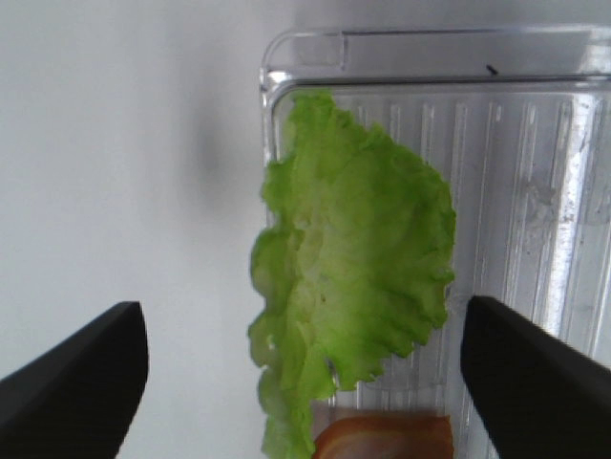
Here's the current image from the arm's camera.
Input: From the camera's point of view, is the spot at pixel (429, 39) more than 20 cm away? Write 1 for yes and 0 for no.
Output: 0
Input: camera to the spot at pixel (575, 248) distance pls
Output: 17.4 cm
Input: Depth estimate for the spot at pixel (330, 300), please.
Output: 17.2 cm
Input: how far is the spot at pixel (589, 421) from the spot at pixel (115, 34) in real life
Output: 16.7 cm
